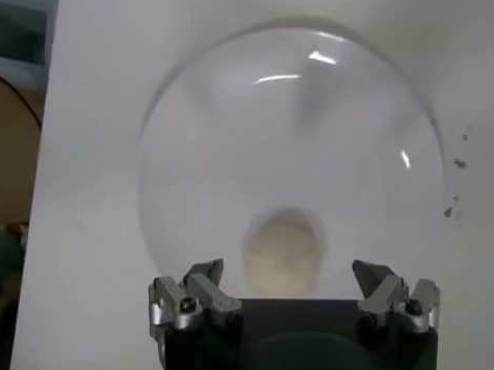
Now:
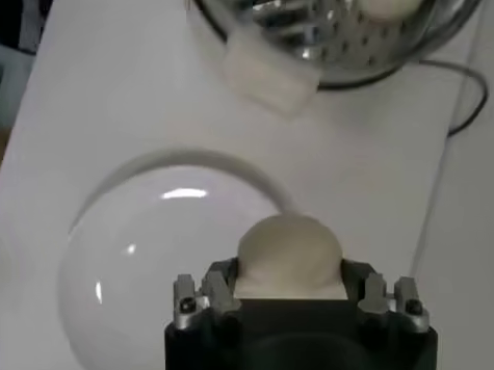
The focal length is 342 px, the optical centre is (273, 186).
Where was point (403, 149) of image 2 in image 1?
out of view
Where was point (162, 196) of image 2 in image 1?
[250, 82]
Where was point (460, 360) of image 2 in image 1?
out of view
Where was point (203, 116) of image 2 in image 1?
out of view
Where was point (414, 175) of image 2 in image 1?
out of view
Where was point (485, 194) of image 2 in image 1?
out of view
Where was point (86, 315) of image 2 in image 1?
[173, 239]
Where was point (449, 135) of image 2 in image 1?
out of view
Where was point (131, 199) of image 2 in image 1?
[211, 84]
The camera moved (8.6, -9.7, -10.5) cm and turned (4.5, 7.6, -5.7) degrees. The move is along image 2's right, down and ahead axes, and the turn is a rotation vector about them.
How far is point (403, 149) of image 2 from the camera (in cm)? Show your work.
In image 1: out of view, so can't triangulate
Depth by eye ≈ 53.0 cm
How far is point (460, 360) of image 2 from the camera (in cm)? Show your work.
In image 1: out of view, so can't triangulate
Depth by eye ≈ 55.8 cm
